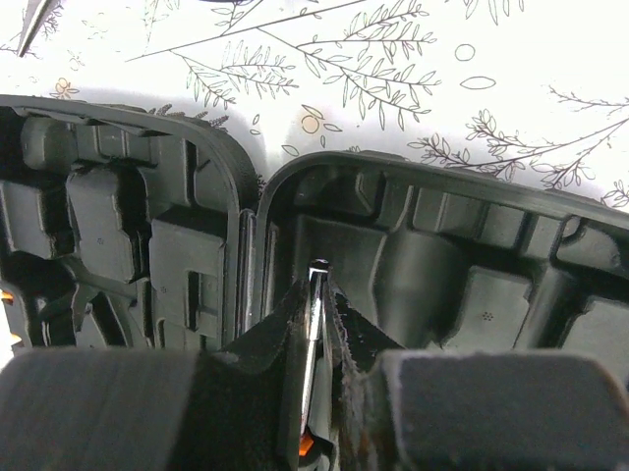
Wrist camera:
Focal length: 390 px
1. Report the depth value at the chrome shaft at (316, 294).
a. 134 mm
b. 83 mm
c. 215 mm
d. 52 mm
a. 134 mm
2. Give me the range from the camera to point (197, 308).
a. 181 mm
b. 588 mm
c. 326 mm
a. 181 mm
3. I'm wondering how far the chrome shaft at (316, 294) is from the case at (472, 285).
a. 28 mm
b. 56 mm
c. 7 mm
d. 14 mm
b. 56 mm
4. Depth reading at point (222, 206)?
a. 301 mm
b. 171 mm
b. 171 mm
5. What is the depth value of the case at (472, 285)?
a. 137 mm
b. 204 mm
a. 137 mm
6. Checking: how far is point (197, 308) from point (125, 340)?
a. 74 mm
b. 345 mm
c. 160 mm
a. 74 mm
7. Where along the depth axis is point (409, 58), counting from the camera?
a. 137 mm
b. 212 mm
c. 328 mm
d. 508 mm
a. 137 mm
